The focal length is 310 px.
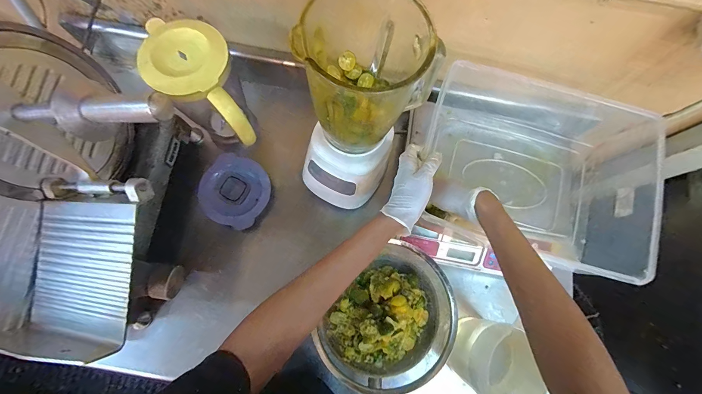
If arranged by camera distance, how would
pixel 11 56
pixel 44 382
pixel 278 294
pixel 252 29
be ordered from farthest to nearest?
pixel 44 382
pixel 252 29
pixel 11 56
pixel 278 294

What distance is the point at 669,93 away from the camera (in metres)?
0.572

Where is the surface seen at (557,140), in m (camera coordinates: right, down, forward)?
(0.423, -0.116, 0.626)

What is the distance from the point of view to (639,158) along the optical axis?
0.687 meters

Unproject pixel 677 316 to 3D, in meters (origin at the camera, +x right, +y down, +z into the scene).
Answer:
(0.813, 0.298, 0.762)

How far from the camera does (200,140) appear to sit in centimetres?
70.9

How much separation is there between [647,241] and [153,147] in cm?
85.8

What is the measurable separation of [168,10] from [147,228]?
1.432 feet

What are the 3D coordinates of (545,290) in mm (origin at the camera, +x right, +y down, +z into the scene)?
(204, 99, 320)

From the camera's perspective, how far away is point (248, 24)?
605 mm

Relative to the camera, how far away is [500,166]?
23.87 inches

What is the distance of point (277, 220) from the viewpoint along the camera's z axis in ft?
2.339

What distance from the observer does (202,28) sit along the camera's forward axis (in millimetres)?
477

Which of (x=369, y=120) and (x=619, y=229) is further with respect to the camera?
(x=619, y=229)

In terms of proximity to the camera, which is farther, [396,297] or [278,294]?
[396,297]

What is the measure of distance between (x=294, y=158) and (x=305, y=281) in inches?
18.10

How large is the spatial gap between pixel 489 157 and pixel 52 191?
2.451 ft

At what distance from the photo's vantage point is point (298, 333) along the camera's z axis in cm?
38.5

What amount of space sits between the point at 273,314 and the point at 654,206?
588mm

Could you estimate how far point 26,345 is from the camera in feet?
1.458

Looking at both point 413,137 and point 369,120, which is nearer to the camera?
point 369,120

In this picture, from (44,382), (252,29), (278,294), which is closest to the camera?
(278,294)

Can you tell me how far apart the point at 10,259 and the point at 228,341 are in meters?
0.382
